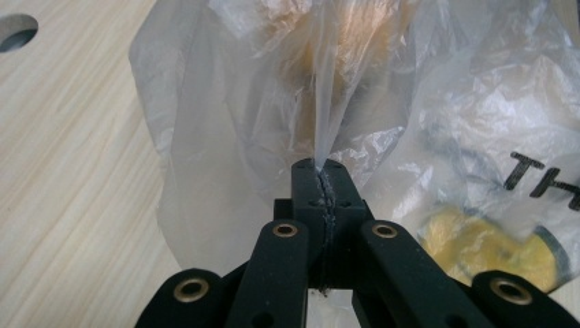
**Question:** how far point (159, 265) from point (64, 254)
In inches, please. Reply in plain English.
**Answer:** Taking depth into account, point (159, 265) and point (64, 254) are 2.5 in apart.

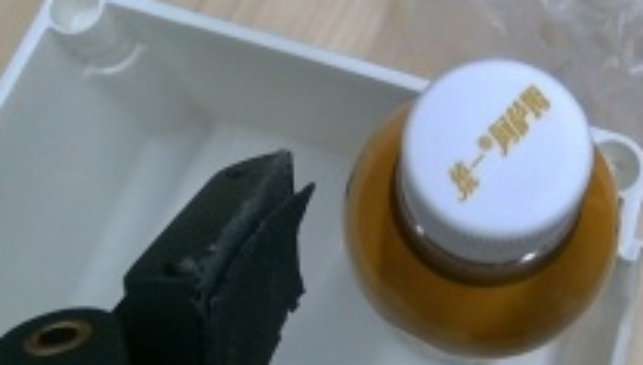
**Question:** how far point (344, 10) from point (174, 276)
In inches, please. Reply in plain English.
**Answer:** Taking depth into account, point (344, 10) and point (174, 276) are 9.7 in apart.

